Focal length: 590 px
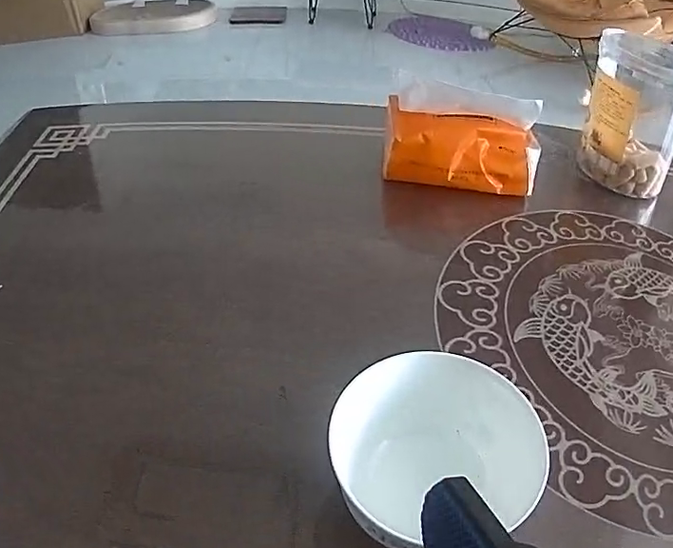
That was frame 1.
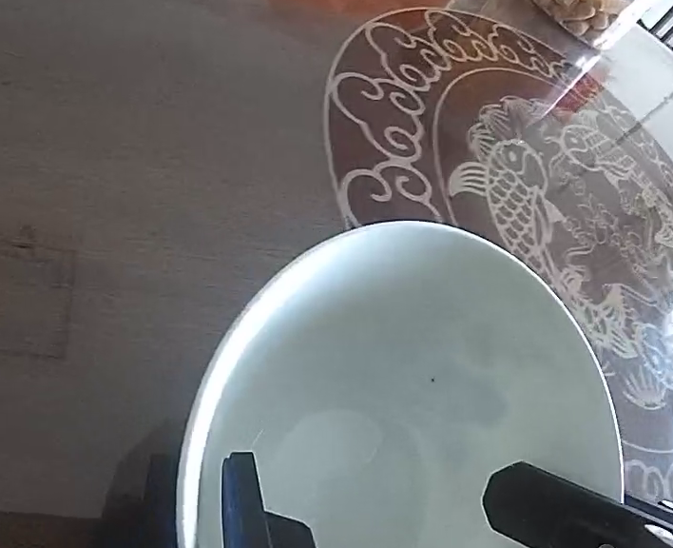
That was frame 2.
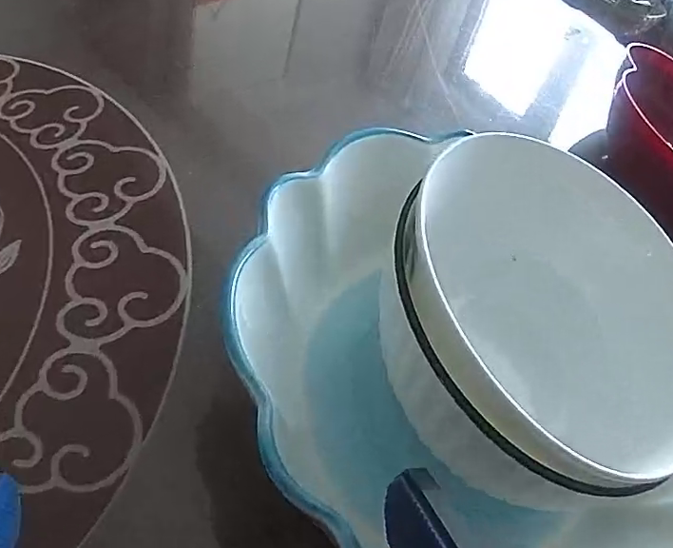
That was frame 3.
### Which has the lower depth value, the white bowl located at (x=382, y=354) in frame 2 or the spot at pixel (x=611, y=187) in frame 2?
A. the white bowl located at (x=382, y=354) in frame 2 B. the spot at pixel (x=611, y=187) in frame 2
A. the white bowl located at (x=382, y=354) in frame 2

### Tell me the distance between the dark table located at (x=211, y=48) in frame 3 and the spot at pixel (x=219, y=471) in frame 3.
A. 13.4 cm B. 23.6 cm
B. 23.6 cm

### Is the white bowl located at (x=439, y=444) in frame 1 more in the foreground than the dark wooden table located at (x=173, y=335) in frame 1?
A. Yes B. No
A. Yes

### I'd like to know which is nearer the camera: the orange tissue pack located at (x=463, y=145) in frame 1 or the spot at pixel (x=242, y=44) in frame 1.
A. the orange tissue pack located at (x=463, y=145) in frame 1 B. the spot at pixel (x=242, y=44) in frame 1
A. the orange tissue pack located at (x=463, y=145) in frame 1

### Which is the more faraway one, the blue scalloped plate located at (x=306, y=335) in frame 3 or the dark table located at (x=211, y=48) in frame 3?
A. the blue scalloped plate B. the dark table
B. the dark table

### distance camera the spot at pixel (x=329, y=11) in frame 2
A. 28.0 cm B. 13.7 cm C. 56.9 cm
A. 28.0 cm

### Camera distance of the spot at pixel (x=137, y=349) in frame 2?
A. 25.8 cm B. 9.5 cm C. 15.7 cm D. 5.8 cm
C. 15.7 cm

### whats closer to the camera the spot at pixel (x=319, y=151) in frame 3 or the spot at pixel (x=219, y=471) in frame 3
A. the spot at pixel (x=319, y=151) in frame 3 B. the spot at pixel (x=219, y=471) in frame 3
B. the spot at pixel (x=219, y=471) in frame 3

